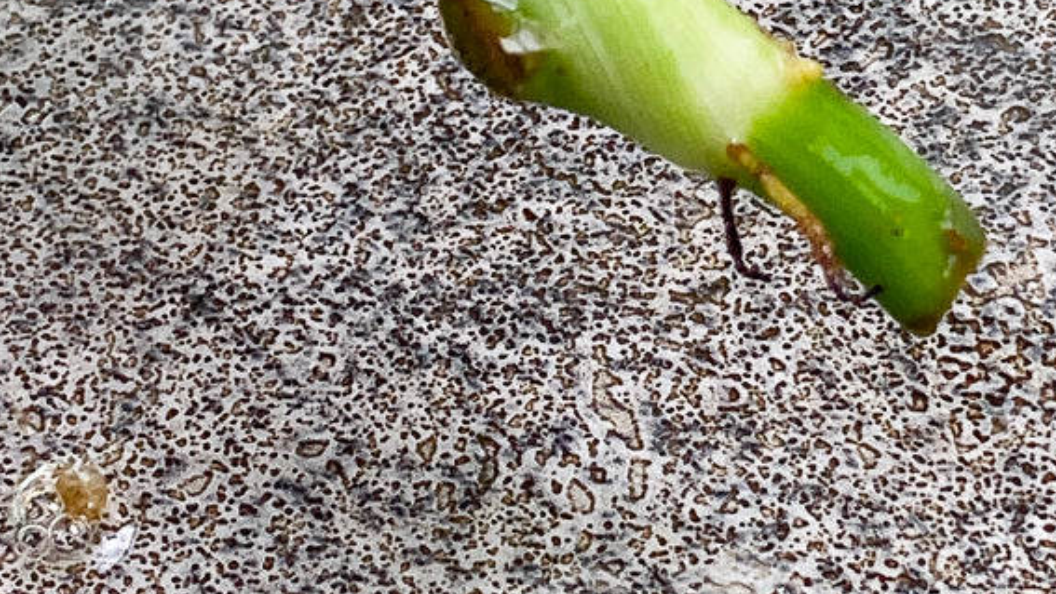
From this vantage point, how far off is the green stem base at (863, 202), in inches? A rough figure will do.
8in
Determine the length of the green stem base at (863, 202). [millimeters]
15mm
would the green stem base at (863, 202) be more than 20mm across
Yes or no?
No
